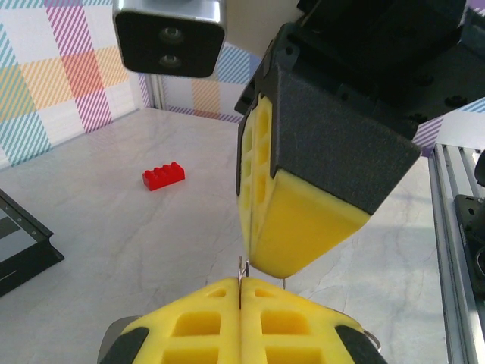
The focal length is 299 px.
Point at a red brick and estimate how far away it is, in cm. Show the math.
Position in the image: (163, 176)
Edges: (143, 182), (183, 170)
Size in pixels = √((183 - 143)² + (182 - 170)²) = 42 px
True size ≈ 6.8 cm
Depth = focal length · true size / size in pixels = 299 · 6.8 / 42 = 48.4 cm
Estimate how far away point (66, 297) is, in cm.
31.7
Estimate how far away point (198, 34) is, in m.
0.112
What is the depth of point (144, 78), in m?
0.846
